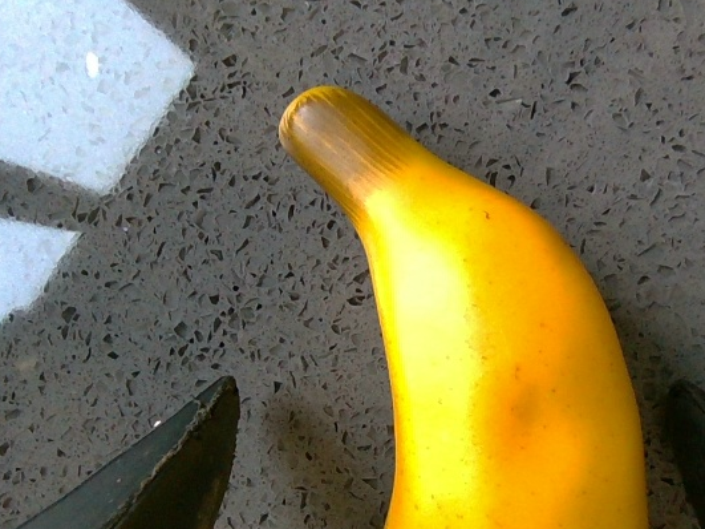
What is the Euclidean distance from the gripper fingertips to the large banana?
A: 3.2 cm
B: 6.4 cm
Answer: A
